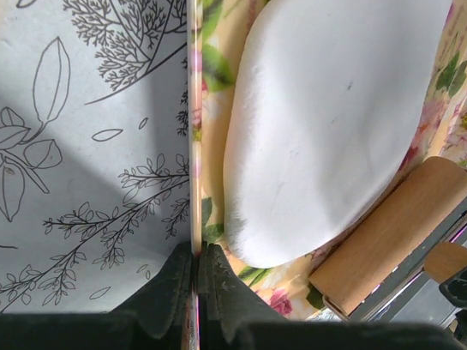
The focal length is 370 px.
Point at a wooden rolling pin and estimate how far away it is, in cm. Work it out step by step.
Position in the image: (398, 226)
Edges: (327, 296), (457, 165)
Apparent span = √((457 - 327)² + (296 - 165)²) = 185 px
Real span ≈ 10.5 cm
Distance = focal length × real span / apparent span = 370 × 10.5 / 185 = 21.0 cm
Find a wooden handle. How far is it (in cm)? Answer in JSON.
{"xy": [451, 257], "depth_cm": 17.6}
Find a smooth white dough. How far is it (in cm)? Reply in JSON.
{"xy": [337, 64], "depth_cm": 12.1}
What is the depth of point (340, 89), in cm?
12.9
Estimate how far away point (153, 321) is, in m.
0.07
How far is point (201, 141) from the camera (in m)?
0.12
